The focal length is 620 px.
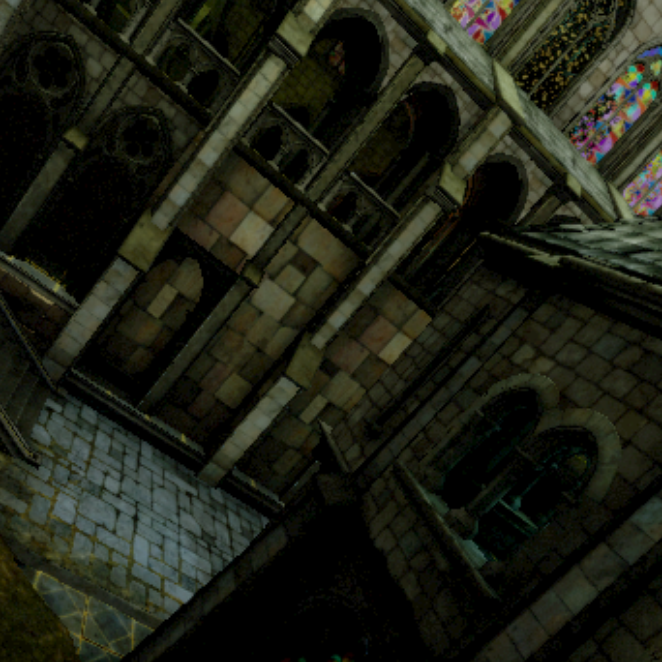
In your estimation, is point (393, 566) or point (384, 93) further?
point (384, 93)

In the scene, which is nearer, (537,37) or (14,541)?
(14,541)

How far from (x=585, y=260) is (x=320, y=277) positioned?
1093cm

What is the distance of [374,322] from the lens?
66.0ft

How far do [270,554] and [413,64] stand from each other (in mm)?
14074

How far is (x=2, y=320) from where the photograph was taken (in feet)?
51.3

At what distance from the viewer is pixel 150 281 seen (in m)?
17.9

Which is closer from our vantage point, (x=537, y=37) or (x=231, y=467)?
(x=231, y=467)

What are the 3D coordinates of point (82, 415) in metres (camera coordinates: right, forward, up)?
(-7.29, 16.99, -2.47)

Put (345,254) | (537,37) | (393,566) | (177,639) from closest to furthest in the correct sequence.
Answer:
(393,566) < (177,639) < (345,254) < (537,37)

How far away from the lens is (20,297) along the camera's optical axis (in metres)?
16.1

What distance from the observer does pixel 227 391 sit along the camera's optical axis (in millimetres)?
19601

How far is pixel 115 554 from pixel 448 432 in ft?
27.9

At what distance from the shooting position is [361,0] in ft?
57.2

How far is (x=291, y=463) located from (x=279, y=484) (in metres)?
0.91

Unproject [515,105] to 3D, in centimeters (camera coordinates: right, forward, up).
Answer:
(502, 1913, 633)

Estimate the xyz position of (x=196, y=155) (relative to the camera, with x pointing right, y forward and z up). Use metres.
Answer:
(-3.75, 16.70, 4.70)

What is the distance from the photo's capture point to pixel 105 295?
1664 cm

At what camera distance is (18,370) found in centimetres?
1539

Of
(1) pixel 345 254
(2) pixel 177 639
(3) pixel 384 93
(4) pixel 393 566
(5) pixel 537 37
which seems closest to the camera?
(4) pixel 393 566

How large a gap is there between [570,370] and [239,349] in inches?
507

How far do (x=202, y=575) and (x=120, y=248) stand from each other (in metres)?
8.80

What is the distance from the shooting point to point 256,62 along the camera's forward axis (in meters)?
16.5
